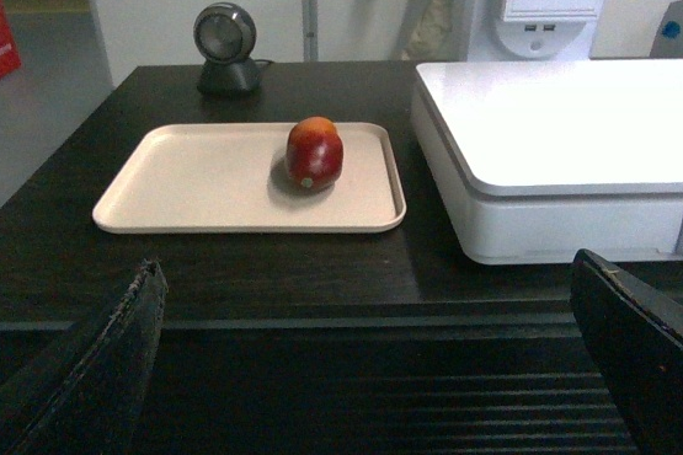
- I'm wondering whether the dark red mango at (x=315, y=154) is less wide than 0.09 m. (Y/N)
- Y
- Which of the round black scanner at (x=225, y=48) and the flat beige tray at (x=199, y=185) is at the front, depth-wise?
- That would be the flat beige tray.
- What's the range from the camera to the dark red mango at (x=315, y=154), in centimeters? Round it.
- 50 cm from the camera.
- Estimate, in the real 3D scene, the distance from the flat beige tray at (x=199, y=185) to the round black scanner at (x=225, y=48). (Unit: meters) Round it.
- About 0.29 m.
